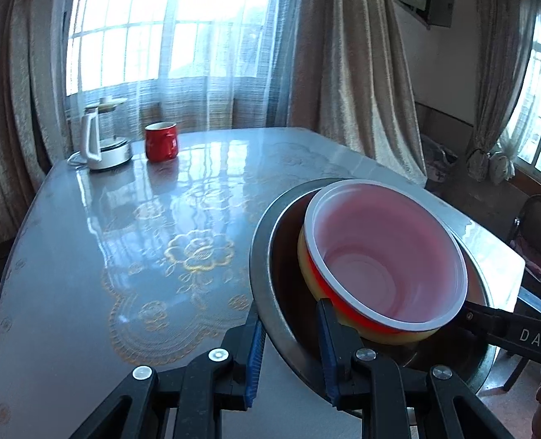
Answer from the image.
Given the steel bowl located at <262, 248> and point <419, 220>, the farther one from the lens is point <419, 220>.
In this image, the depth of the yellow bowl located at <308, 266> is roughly thirteen centimetres.
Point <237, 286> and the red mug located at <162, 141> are forty-three centimetres apart.
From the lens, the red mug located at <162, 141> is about fifty-five centimetres away.
